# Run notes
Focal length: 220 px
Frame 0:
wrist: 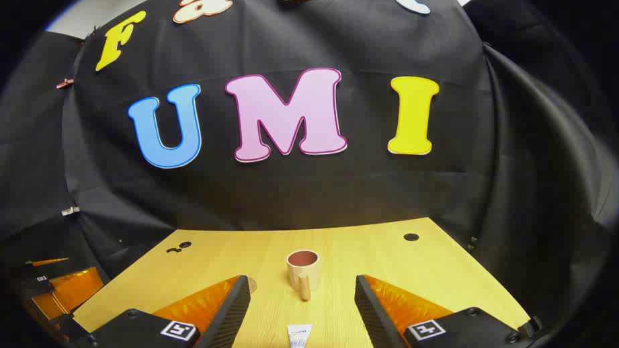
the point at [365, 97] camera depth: 25 inches
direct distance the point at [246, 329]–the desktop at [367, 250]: 17 inches
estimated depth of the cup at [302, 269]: 17 inches
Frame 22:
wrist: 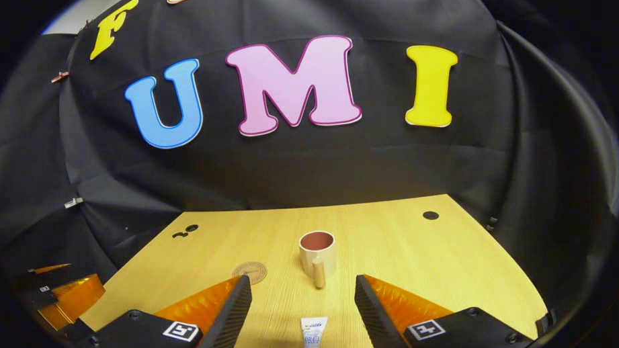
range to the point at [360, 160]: 26 inches
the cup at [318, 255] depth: 16 inches
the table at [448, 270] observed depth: 15 inches
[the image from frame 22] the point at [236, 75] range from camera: 21 inches
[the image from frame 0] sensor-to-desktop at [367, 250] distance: 24 inches
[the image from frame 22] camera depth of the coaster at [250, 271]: 19 inches
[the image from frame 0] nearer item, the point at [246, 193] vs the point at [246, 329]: the point at [246, 329]
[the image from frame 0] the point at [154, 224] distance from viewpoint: 31 inches
